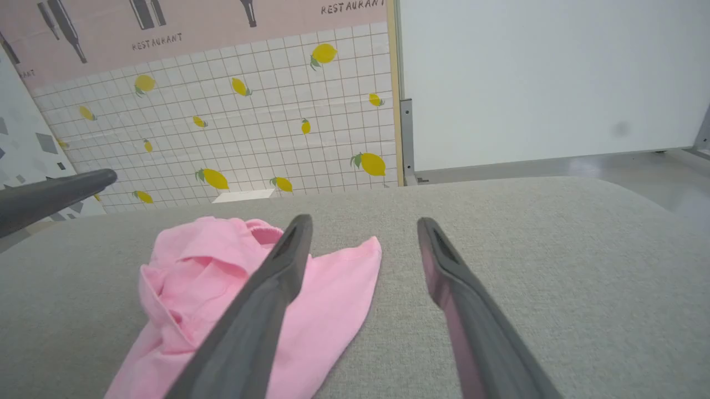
**Question:** From the camera's point of view, is pixel [84, 238] or pixel [373, 248] farther away? Reply in plain English.
**Answer:** Pixel [84, 238] is further.

**Question:** Distance of pixel [213, 35] relative to pixel [397, 224]? Reply in plain English.
**Answer:** Somewhere around 80.6cm.

**Question:** Looking at this photo, would you say pixel [490, 183] is nearer to the camera than pixel [196, 161]?
**Answer:** yes

**Question:** How far is pixel [213, 35] from me, looking through this camera? Reply in plain English.
**Answer:** 77.1cm from the camera.

**Question:** Does pixel [397, 224] fall at a range of less than 10cm from the camera?
**Answer:** no

